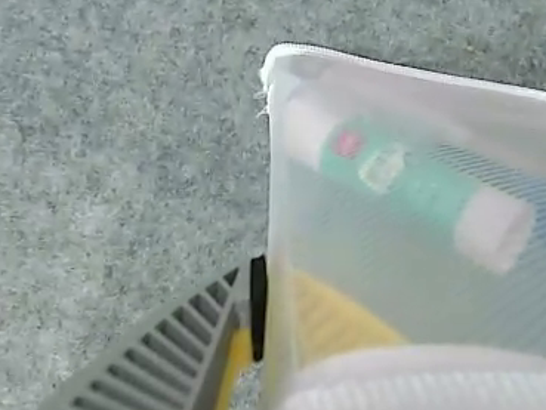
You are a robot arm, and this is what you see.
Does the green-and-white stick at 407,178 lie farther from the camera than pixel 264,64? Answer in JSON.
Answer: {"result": false}
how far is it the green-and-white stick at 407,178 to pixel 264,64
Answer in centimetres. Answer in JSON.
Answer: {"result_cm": 8.7}
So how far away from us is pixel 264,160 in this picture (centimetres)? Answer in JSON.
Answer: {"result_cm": 24.9}
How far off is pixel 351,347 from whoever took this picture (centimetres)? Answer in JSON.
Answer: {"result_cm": 8.3}
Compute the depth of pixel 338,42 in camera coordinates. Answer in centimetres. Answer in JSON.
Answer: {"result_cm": 24.4}
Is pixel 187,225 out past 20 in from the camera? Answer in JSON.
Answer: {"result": false}
